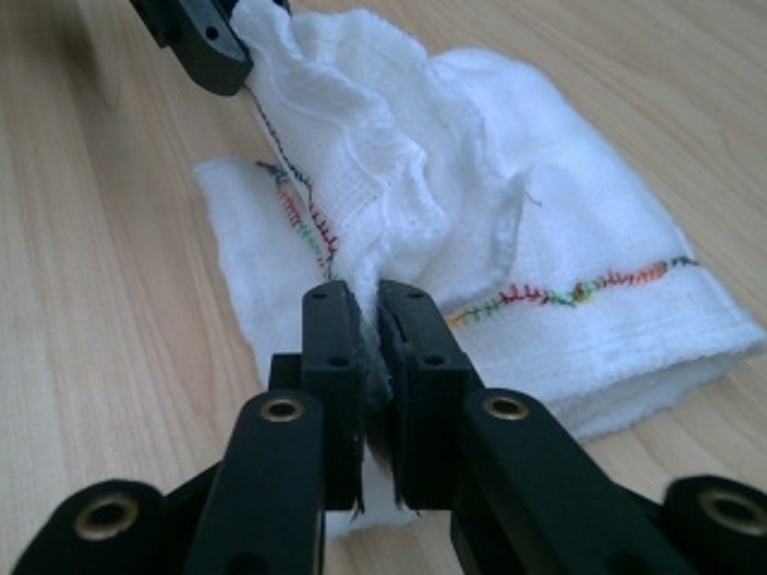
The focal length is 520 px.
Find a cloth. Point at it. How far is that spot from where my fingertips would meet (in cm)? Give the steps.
Where the fingertips would meet: at (361, 317), depth ~ 11.2 cm
Cloth: at (442, 185), depth ~ 10.1 cm
Ahead = object depth - fingertip depth = 10.1 - 11.2 = -1.1 cm
Right of the fingertips ~ 1.5 cm
Down from the fingertips ~ -2.6 cm
Straight-line distance = sqrt(ahead**2 + right**2 + down**2) = sqrt((-1.1)**2 + 1.5**2 + (-2.6)**2) = 3.2 cm
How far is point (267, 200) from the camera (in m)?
0.177
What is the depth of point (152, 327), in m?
0.160
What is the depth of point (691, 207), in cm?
19.4
